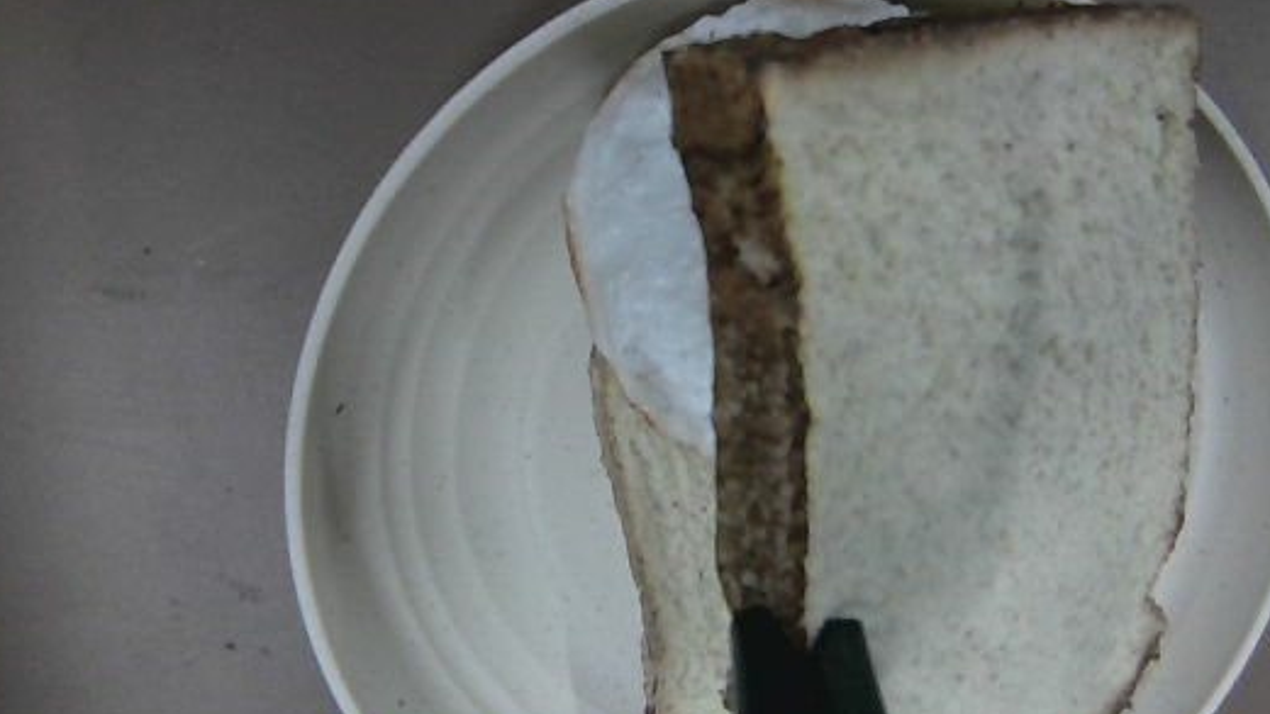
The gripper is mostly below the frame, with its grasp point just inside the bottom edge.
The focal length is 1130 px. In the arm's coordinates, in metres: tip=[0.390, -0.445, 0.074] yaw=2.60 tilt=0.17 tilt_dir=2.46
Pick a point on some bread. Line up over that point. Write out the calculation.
Bread: at (976, 354)
Where the gripper would land: (703, 504)
Offset right in the picture ~ 0.025 m
Offset up in the picture ~ 0.047 m
Picture right, in the arm's axes = (cos(yaw), sin(yaw)) = (cos(2.60), sin(2.60)) = (-0.857, 0.516)
Picture up, in the arm's axes = (-sin(yaw), cos(yaw)) = (-0.516, -0.857)
Move = offset right * picture right + offset up * picture up = 0.025 * (-0.857, 0.516) + 0.047 * (-0.516, -0.857) = (-0.046, -0.027) m
Goal = tip + move = (0.390, -0.445) + (-0.046, -0.027) = (0.344, -0.472) m
Length of the move = sqrt((-0.046)**2 + (-0.027)**2) = 0.053 m
Already lined up (within 0.02 m)? 0.053 >= 0.02, so no
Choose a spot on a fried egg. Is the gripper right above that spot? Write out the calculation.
Fried egg: at (635, 220)
Where the gripper would land: (703, 504)
Offset right in the picture ~ -0.016 m
Offset up in the picture ~ 0.063 m
Picture right, in the arm's axes = (cos(yaw), sin(yaw)) = (cos(2.60), sin(2.60)) = (-0.857, 0.516)
Picture up, in the arm's axes = (-sin(yaw), cos(yaw)) = (-0.516, -0.857)
Move = offset right * picture right + offset up * picture up = -0.016 * (-0.857, 0.516) + 0.063 * (-0.516, -0.857) = (-0.019, -0.062) m
Goal = tip + move = (0.390, -0.445) + (-0.019, -0.062) = (0.371, -0.507) m
Length of the move = sqrt((-0.019)**2 + (-0.062)**2) = 0.065 m
Lined up (within 0.02 m)? 0.065 >= 0.02, so no
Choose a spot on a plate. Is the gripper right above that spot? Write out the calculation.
Plate: at (391, 427)
Where the gripper would land: (703, 504)
Offset right in the picture ~ -0.061 m
Offset up in the picture ~ 0.024 m
Picture right, in the arm's axes = (cos(yaw), sin(yaw)) = (cos(2.60), sin(2.60)) = (-0.857, 0.516)
Picture up, in the arm's axes = (-sin(yaw), cos(yaw)) = (-0.516, -0.857)
Move = offset right * picture right + offset up * picture up = -0.061 * (-0.857, 0.516) + 0.024 * (-0.516, -0.857) = (0.040, -0.052) m
Goal = tip + move = (0.390, -0.445) + (0.040, -0.052) = (0.430, -0.497) m
Length of the move = sqrt(0.040**2 + (-0.052)**2) = 0.066 m
Lined up (within 0.02 m)? 0.066 >= 0.02, so no
